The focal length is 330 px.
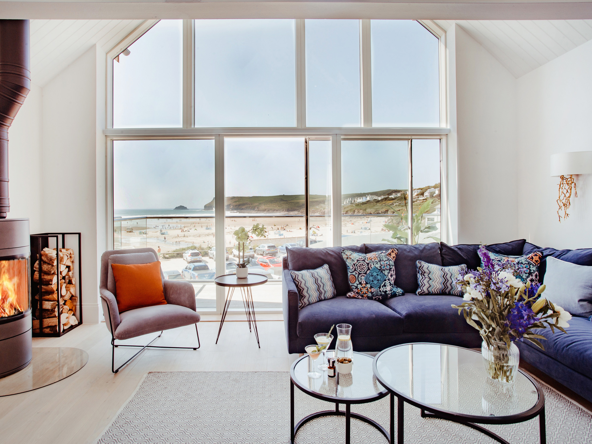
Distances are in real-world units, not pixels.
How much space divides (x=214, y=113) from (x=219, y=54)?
713 millimetres

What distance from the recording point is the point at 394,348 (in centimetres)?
204

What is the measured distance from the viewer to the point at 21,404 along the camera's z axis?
6.83ft

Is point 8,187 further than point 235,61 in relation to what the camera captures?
No

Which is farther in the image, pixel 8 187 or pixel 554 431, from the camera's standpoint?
pixel 8 187

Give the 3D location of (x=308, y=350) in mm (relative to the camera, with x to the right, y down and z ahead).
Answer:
(65, 725, 1833)

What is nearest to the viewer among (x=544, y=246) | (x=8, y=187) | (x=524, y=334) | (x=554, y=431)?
(x=524, y=334)

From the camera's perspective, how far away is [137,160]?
3943mm

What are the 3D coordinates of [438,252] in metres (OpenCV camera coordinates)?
(1.48, 0.32, 3.44)

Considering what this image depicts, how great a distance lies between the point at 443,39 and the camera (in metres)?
4.10

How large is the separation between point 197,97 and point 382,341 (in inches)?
133

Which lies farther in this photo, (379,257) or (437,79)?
(437,79)

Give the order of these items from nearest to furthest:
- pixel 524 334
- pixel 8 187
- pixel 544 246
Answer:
pixel 524 334 < pixel 8 187 < pixel 544 246

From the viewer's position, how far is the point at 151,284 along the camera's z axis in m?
3.00

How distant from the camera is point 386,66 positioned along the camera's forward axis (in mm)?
4039

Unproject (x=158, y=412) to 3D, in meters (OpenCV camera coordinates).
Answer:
(-0.87, 1.21, 2.03)

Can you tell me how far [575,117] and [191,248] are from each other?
423cm

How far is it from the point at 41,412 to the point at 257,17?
2.97 metres

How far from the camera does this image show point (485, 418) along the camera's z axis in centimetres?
135

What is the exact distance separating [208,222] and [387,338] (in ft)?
7.96

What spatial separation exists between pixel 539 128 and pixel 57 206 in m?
5.45

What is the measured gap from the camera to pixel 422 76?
410 cm

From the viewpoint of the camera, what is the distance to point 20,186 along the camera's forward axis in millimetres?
3302
